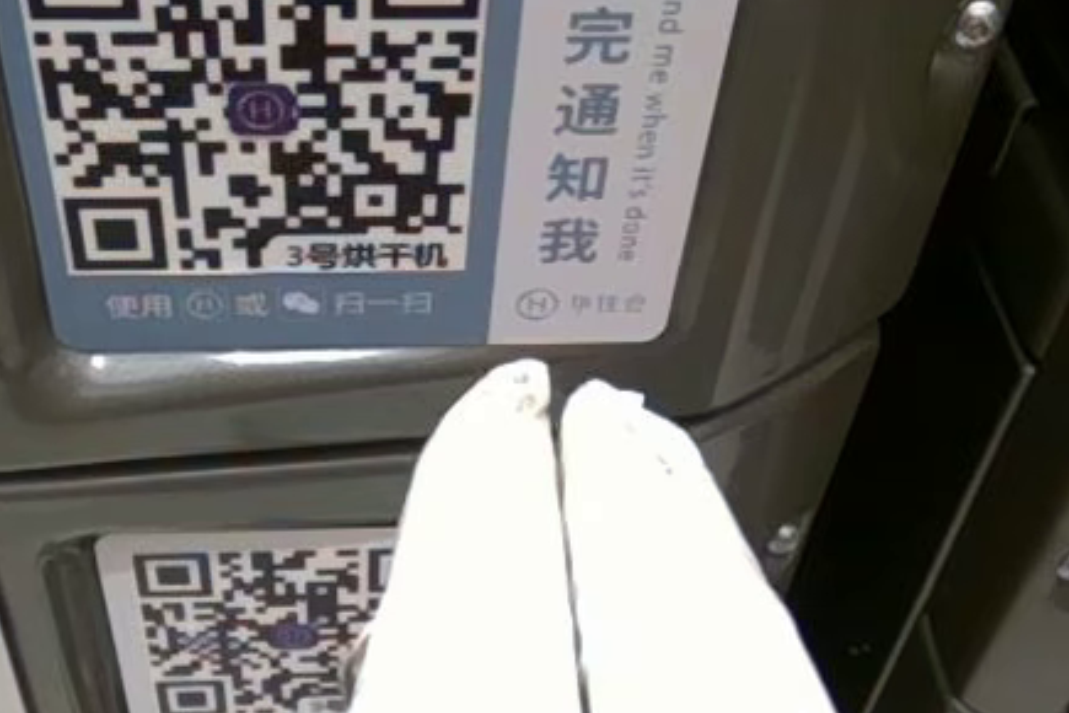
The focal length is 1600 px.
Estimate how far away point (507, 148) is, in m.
0.247
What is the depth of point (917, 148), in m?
0.284
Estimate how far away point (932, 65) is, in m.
0.268
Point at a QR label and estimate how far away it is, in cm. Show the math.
Position in the image: (246, 38)
Edge pixels: (35, 95), (482, 95)
Span in the image = 482 - 35 = 447 px
Physical span ≈ 6.5 cm
Depth = focal length * physical span / span in the image = 1600 * 6.5 / 447 = 23.3 cm
